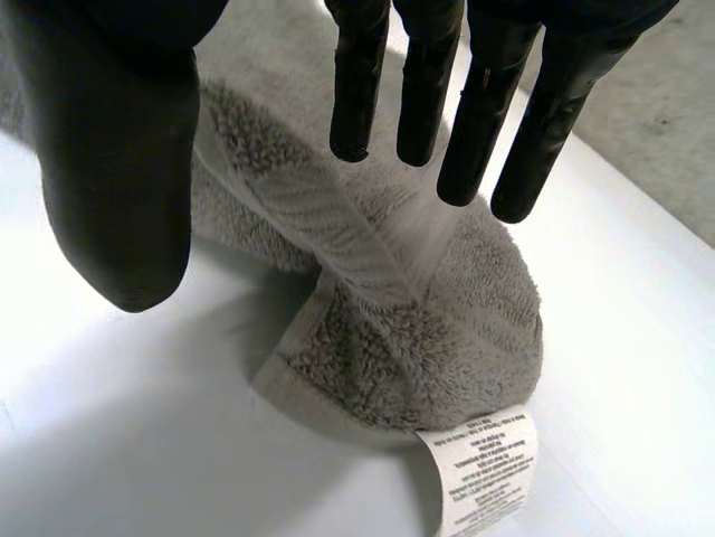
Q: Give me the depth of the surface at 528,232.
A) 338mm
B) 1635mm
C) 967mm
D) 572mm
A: A)
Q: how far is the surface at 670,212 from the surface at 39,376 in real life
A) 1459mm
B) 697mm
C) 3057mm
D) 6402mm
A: B)
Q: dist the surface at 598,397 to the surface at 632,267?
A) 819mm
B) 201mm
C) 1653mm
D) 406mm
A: B)
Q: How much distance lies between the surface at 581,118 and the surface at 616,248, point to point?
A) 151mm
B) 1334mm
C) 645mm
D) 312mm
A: D)
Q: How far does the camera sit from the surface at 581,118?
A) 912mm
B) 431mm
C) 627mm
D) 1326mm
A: C)
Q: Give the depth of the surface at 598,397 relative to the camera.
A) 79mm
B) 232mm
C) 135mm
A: B)
